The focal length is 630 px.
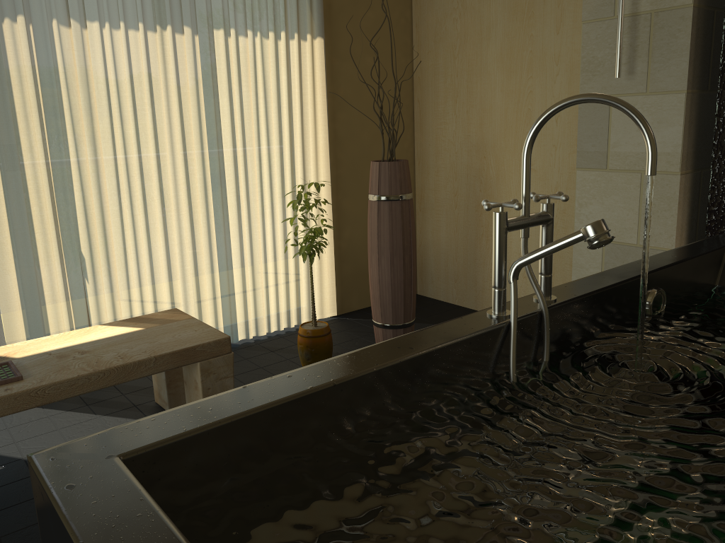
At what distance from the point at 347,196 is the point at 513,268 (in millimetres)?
2544

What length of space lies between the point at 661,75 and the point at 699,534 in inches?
82.4

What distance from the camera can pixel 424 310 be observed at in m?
3.91

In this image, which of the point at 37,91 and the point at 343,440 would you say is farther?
the point at 37,91

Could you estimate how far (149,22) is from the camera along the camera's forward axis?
113 inches

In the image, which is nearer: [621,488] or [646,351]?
[621,488]

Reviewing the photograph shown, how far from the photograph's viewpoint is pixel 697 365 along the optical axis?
4.36ft

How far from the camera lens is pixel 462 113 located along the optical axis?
3.69m

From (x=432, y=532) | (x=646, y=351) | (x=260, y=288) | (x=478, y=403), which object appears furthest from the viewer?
(x=260, y=288)

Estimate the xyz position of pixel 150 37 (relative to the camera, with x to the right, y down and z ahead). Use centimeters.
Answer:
(-97, -103, 288)

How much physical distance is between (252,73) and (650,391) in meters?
2.61

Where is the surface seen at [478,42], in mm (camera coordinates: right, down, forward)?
(652, -1228, 3512)

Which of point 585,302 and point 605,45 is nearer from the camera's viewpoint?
point 585,302

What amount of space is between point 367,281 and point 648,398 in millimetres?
2839

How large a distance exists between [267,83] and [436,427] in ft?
8.44

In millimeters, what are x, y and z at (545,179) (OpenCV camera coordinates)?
(968, -438, 3320)

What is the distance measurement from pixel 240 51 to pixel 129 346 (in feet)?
5.40

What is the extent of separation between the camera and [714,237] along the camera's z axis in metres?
2.08

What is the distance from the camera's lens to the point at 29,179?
266 centimetres

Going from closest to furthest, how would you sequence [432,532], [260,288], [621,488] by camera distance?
[432,532], [621,488], [260,288]

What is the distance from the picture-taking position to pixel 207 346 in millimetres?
2293

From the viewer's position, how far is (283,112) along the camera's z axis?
3.36 metres

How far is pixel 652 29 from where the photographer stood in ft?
8.02
